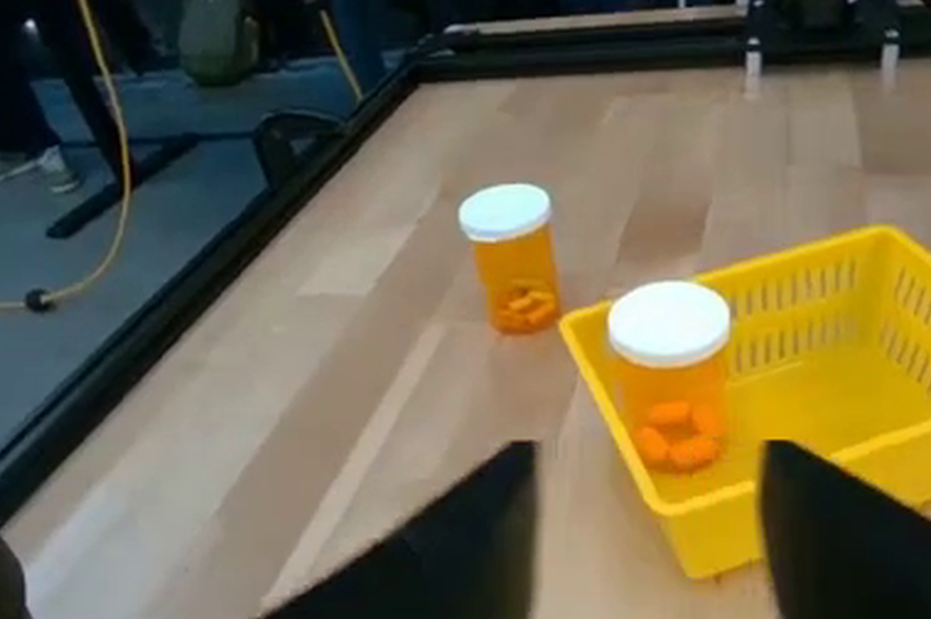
spatial distance the basket seen at (890, 372) to the pill bottle seen at (666, 315): 12.1 cm
the pill bottle seen at (666, 315) width, estimated: 4.2 cm
real length of the pill bottle seen at (666, 315): 7.3 cm
